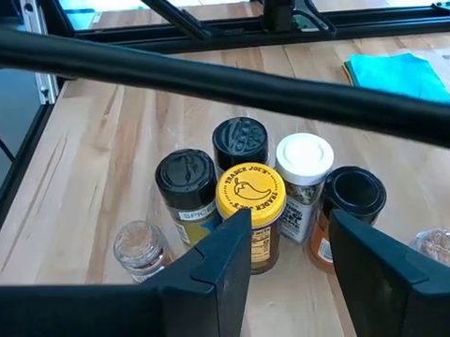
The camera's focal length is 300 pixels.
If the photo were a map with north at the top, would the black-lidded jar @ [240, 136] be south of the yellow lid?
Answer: no
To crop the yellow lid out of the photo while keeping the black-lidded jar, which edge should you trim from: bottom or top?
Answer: bottom
